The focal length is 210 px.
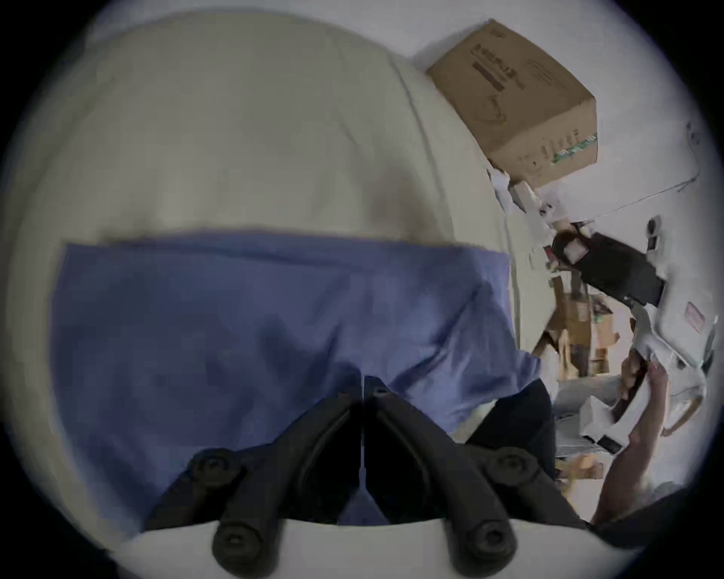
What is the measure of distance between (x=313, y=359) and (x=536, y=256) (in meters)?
0.85

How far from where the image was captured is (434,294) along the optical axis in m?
0.18

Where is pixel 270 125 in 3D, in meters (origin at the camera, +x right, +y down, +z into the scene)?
(-0.075, -0.134, 0.130)

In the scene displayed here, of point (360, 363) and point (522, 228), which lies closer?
point (360, 363)

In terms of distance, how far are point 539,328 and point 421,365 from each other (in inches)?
20.25

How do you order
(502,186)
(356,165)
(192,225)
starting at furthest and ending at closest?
1. (502,186)
2. (356,165)
3. (192,225)

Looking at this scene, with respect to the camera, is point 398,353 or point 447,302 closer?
point 398,353

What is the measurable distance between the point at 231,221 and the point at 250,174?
3.8 cm

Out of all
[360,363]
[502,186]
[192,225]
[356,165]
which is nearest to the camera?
[192,225]

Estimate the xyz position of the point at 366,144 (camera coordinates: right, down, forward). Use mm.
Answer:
(4, -150, 187)

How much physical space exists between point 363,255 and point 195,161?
0.14m

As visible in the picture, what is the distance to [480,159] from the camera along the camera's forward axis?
0.46 meters

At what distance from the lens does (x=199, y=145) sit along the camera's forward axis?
0.313 ft

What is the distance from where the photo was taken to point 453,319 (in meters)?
0.19

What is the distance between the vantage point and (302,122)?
0.15 metres

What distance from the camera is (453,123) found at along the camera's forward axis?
42.9 centimetres

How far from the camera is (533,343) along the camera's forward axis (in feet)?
1.31

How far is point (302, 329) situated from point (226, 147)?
137 millimetres

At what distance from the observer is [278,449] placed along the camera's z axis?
0.169 feet

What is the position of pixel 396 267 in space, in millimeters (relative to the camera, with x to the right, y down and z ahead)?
(27, -18, 167)

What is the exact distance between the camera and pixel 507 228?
411 millimetres

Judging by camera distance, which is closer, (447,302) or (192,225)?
(192,225)

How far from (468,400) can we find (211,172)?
0.30 meters
